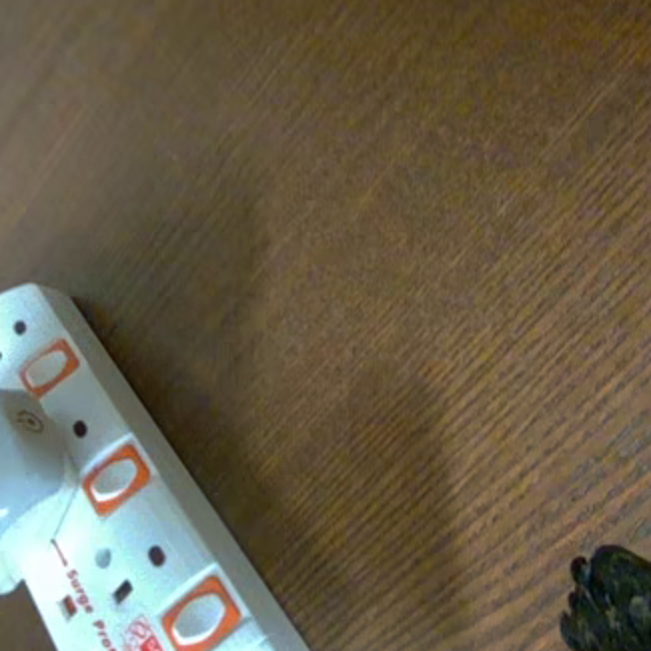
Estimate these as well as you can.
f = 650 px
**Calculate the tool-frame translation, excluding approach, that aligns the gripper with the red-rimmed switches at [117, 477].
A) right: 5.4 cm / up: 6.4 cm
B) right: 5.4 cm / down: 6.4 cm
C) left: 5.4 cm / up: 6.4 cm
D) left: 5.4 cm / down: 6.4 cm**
D

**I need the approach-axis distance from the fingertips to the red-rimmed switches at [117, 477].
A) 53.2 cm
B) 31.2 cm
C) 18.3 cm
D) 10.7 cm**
D

